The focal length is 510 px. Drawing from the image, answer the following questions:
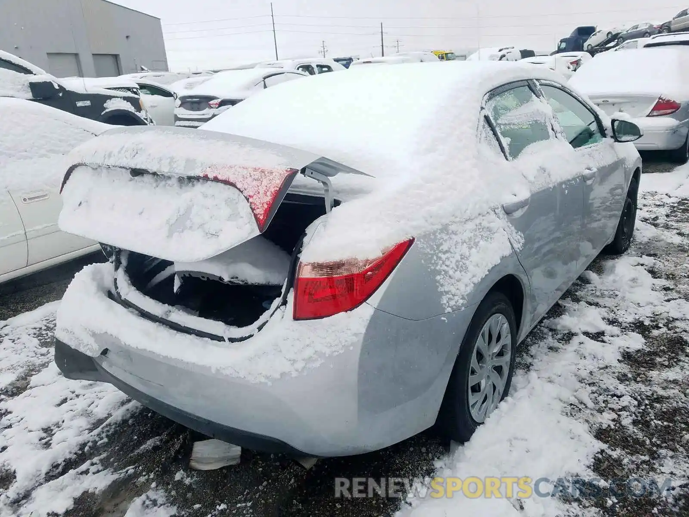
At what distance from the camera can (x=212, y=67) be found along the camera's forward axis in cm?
7825

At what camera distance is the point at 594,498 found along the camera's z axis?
197 cm

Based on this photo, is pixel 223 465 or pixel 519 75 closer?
pixel 223 465

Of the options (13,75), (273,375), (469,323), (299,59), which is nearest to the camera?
(273,375)

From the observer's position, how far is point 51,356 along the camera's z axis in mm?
3201

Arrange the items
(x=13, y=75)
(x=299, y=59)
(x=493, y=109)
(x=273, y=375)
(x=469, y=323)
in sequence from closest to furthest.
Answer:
(x=273, y=375), (x=469, y=323), (x=493, y=109), (x=13, y=75), (x=299, y=59)

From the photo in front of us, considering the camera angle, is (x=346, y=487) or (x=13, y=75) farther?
(x=13, y=75)

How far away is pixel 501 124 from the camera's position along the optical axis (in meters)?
2.52

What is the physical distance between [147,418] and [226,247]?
4.74 feet

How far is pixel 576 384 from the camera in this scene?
8.63 ft

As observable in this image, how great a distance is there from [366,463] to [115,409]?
1353 millimetres

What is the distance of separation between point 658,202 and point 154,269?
570 centimetres

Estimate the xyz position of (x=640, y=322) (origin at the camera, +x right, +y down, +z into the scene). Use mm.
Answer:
(1889, 408, 3246)

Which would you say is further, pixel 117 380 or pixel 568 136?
pixel 568 136

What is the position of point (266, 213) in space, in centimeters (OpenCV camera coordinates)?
(-23, -13, 152)

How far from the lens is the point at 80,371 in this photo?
220 cm

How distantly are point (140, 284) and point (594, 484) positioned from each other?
2.10 meters

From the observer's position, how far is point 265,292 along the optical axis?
2.08 m

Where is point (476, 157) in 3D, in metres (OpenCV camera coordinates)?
(0.58, -0.44, 2.22)

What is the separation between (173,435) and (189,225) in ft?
4.09

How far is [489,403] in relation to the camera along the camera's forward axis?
2.33 metres

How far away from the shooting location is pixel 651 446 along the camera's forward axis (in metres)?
2.23

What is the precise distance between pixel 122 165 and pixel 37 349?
6.80ft
